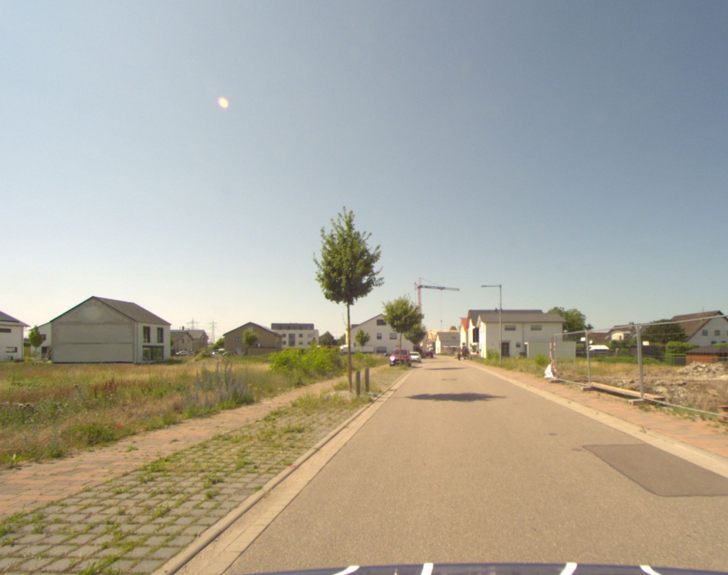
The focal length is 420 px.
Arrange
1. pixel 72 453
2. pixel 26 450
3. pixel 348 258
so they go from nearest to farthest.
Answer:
1. pixel 26 450
2. pixel 72 453
3. pixel 348 258

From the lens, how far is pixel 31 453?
20.7ft

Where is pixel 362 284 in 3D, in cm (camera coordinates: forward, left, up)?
(1373, -4, 6)

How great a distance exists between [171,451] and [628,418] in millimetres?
8814

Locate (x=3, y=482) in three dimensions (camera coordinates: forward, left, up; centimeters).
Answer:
(563, 434, -241)

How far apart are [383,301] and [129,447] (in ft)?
90.8

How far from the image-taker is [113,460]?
6.60 metres

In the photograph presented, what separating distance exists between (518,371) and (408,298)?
39.3 feet

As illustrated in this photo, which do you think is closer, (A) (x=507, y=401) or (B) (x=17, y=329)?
(A) (x=507, y=401)

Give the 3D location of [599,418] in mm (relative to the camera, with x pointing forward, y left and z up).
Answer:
(8249, -5131, -2790)

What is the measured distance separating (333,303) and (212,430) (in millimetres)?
6718

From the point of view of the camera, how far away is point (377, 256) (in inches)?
560

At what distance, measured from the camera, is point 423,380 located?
2136 cm

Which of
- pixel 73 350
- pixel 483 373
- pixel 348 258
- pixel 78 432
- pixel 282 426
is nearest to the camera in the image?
pixel 78 432

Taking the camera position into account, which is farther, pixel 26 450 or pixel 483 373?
pixel 483 373

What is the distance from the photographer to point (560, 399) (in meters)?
11.6

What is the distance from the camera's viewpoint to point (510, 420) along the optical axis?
28.8ft

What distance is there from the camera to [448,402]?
40.7ft

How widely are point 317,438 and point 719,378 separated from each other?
22.3 meters

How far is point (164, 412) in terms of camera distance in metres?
9.98

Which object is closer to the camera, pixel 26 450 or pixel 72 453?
pixel 26 450

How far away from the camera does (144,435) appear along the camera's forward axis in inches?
317

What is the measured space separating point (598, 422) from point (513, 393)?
6.05 metres
